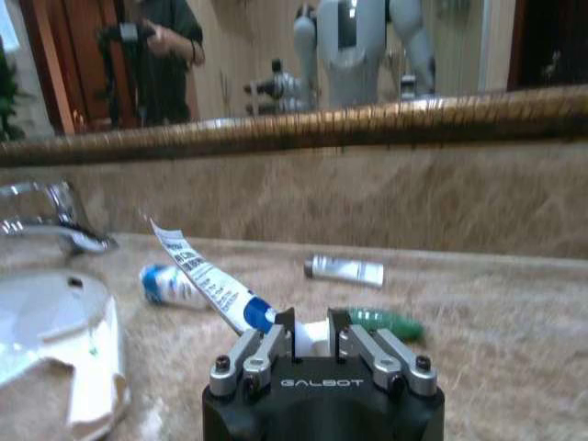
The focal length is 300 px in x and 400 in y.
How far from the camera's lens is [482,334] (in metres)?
0.315

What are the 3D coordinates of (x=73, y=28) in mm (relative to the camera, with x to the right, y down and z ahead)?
(-1447, -970, 1948)

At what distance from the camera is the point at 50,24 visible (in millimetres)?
1991

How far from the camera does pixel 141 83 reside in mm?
1420

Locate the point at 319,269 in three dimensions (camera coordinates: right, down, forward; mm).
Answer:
(35, 47, 440)

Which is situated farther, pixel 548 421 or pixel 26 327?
pixel 26 327

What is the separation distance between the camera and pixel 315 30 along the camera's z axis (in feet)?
3.961

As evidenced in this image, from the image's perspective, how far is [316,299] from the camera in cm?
40.2

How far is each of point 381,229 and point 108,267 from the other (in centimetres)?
50.3

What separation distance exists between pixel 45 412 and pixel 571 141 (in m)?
0.640

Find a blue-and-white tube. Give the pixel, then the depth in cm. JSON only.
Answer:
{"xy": [170, 285], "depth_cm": 41.7}

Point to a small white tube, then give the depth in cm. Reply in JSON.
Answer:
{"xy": [344, 269], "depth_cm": 43.0}

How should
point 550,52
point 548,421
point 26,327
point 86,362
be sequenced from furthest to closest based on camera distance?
point 550,52 → point 26,327 → point 86,362 → point 548,421

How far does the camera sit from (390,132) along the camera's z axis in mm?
446

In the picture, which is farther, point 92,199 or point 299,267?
point 92,199

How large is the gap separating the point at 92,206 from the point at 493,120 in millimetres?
818

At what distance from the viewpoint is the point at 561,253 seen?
0.395m

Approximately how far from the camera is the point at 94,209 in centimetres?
71.3

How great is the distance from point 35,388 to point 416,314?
0.433 meters
